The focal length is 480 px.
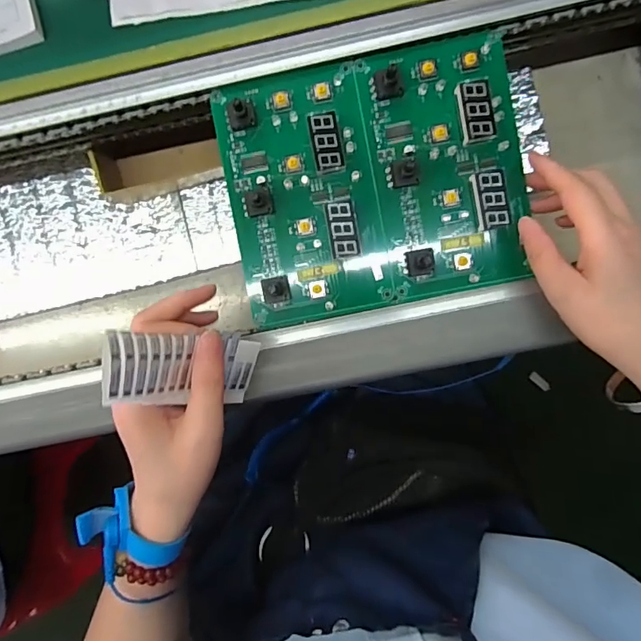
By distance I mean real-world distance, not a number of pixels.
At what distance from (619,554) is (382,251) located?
30.2 cm

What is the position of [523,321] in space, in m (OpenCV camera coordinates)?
(0.134, 0.001, 0.315)

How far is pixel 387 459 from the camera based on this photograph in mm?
437

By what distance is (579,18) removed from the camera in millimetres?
321

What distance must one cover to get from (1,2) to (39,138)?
0.285ft

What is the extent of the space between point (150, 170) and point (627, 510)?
0.490m

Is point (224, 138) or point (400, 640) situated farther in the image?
point (224, 138)

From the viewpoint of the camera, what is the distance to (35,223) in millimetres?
434

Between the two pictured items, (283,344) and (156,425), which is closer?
(156,425)

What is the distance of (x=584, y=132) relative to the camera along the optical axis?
423 millimetres

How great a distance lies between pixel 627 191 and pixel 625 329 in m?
0.229

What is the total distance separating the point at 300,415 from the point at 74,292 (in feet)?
0.794

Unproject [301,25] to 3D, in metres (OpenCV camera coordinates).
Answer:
(-0.013, -0.194, 0.310)

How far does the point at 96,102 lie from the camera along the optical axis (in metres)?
0.324

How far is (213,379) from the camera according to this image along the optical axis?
0.261 meters

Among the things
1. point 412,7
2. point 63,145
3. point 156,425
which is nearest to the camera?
point 156,425

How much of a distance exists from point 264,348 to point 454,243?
15.0 centimetres

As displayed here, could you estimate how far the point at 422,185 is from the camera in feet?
1.071

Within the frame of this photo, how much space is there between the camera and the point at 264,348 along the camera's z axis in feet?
1.056

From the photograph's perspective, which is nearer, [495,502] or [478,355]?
[478,355]

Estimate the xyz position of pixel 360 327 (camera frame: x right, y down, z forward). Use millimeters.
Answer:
(28, 5, 328)

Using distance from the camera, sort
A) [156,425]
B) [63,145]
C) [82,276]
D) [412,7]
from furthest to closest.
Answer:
[82,276], [63,145], [412,7], [156,425]

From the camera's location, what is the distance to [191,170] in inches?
16.77
